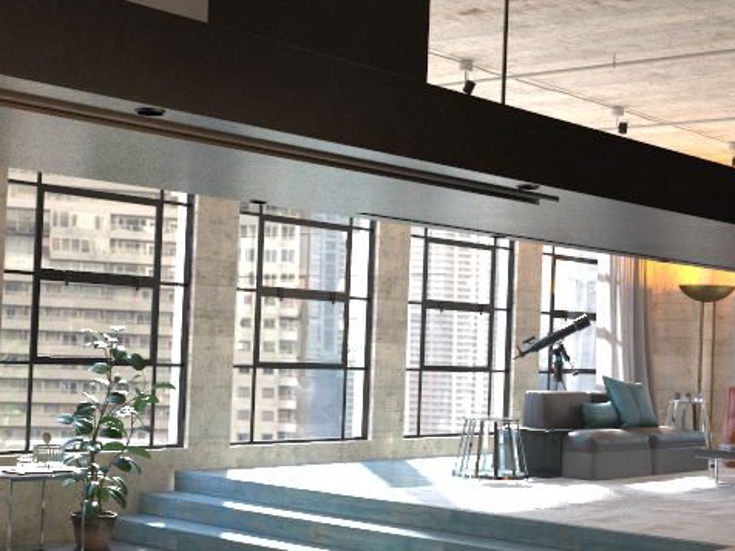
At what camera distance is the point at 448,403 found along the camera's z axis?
522 inches

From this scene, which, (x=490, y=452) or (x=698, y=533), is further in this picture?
(x=490, y=452)

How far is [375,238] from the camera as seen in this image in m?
12.4

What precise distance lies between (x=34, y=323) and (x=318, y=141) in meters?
8.37

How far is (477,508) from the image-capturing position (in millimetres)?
8784

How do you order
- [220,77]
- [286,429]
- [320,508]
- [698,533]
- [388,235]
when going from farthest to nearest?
[388,235], [286,429], [320,508], [698,533], [220,77]

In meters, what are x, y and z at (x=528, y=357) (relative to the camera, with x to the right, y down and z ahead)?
(1.66, 0.85, 14.22)

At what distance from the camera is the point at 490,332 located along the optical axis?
1380 cm

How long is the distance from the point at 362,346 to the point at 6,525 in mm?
4027

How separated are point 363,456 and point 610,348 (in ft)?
13.4

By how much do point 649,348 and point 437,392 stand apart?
361 cm

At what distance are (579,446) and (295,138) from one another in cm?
1000

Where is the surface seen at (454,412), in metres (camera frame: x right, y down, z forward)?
(0.84, 1.34, 13.35)

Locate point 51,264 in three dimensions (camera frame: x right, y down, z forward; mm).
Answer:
(-2241, -77, 9617)

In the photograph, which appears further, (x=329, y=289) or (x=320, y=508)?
(x=329, y=289)

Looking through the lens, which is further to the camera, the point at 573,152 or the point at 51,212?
the point at 51,212

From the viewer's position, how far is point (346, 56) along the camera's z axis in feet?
5.22

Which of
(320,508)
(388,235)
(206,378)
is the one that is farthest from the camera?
(388,235)

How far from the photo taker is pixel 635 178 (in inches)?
77.2

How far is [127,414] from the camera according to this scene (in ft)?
30.6

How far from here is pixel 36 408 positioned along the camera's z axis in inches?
374

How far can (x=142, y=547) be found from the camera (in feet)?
31.1

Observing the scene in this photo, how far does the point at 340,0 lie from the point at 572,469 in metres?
9.94
